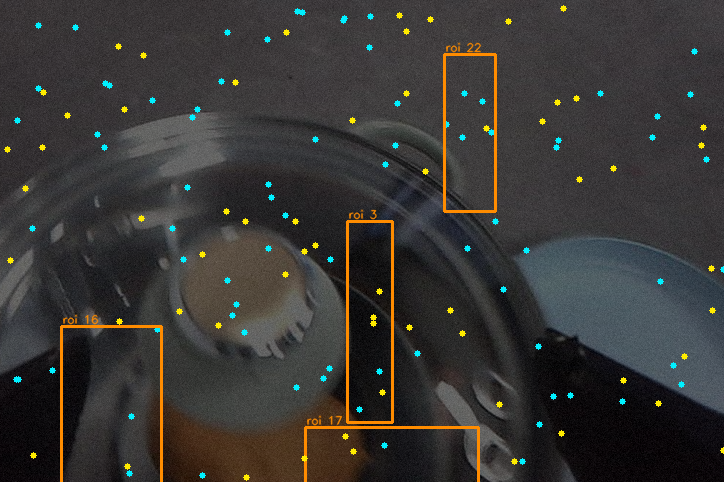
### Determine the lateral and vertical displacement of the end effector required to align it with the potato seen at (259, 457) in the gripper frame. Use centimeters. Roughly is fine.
Left by 2cm and down by 11cm.

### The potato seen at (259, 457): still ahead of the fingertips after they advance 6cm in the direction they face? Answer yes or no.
Yes.

